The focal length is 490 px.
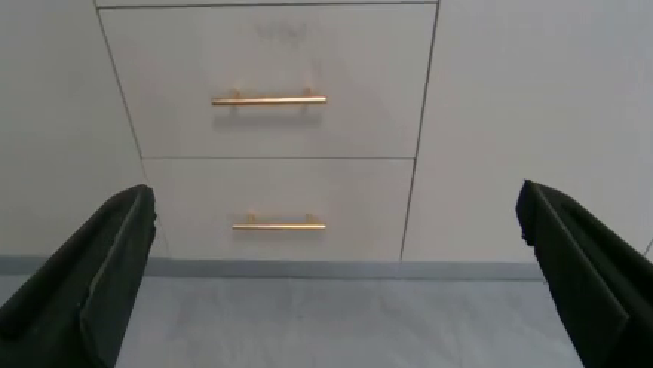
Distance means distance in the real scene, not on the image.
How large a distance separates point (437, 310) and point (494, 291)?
12.4 centimetres

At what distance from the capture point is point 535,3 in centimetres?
60.7

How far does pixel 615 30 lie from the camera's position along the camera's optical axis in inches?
24.84

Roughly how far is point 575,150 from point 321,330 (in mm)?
512

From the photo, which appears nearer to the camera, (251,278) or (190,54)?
(190,54)

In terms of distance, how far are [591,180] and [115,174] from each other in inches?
29.97

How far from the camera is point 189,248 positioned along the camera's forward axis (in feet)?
2.878

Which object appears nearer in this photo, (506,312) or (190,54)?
(190,54)

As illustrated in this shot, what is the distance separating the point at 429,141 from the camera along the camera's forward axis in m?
0.736

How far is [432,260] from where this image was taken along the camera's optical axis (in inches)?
35.94

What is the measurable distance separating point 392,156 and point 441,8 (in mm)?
229

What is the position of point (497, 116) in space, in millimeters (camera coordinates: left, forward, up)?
(-243, 710, 96)

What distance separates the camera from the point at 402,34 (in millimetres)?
626

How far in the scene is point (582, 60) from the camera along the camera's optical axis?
2.156ft

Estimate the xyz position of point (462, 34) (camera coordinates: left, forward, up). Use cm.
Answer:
(-17.0, 62.9, 18.7)

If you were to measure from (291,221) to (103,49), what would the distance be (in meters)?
0.392

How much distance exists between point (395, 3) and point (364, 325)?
0.552 meters

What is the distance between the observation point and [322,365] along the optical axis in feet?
2.707

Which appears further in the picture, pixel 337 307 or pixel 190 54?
pixel 337 307

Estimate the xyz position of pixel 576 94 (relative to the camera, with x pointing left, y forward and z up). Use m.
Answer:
(-0.343, 0.690, 0.123)

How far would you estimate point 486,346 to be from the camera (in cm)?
84.7
